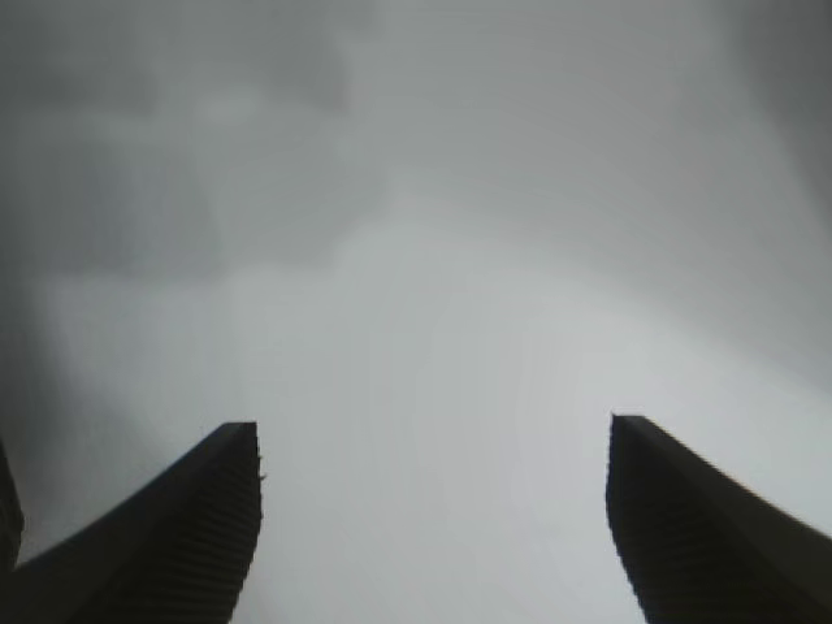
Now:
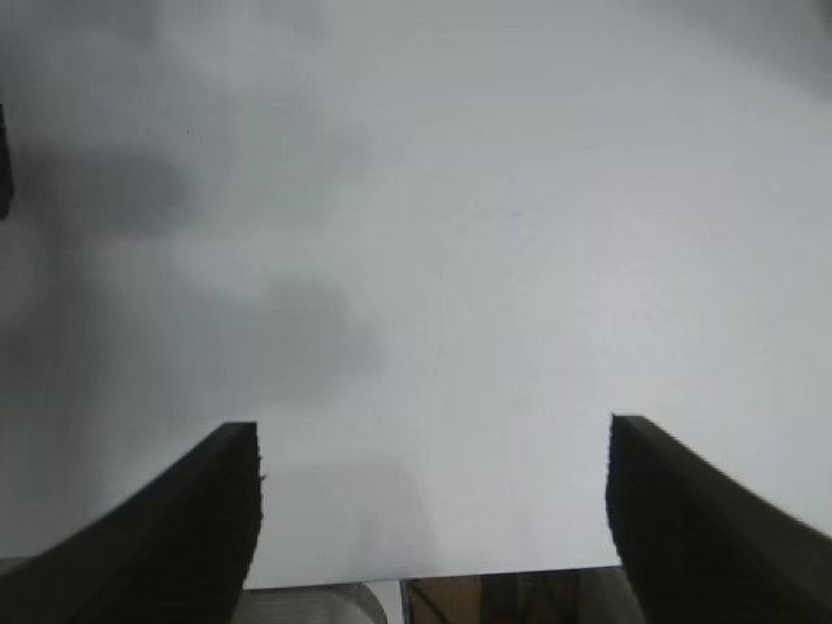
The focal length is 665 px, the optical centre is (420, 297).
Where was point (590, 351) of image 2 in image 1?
out of view
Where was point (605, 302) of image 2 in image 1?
out of view
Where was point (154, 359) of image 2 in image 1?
out of view
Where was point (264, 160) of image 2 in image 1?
[285, 568]
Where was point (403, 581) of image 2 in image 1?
out of view
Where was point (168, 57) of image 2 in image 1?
hidden
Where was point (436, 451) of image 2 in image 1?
out of view
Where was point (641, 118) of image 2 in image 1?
hidden
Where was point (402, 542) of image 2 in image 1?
out of view
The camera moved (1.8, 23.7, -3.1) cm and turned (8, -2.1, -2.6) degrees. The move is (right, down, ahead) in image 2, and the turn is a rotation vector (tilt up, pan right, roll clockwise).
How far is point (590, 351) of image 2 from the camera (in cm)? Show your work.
In image 1: out of view, so can't triangulate
Depth ≈ 33.1 cm
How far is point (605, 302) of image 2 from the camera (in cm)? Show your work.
In image 1: out of view, so can't triangulate
Depth ≈ 33.2 cm
